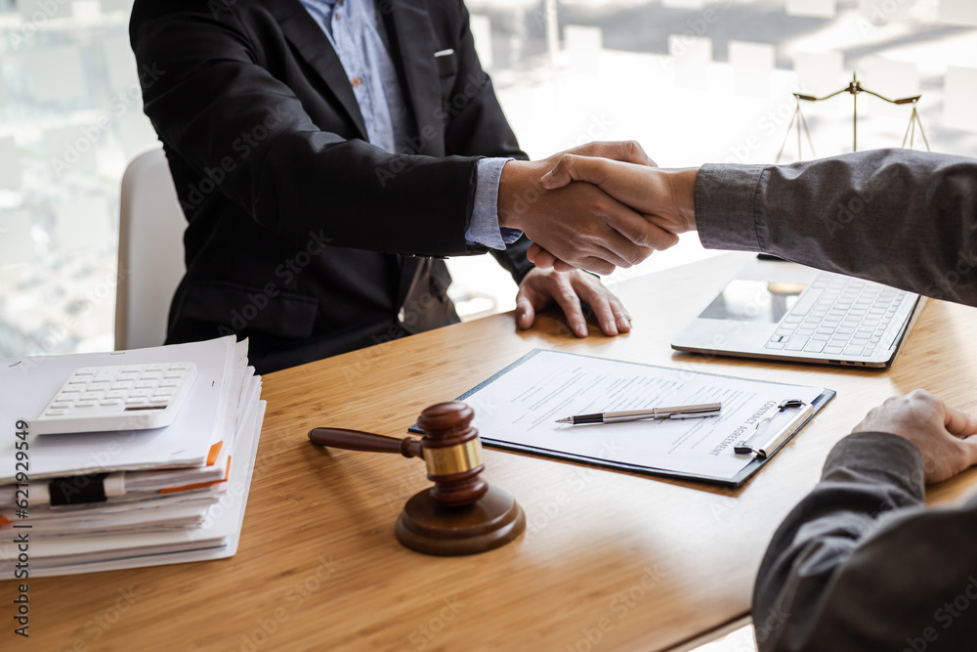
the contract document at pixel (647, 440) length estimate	11.2 in
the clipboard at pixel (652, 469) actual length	12.0 in
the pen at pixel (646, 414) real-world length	5.3 in
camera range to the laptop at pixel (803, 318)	49.6 in
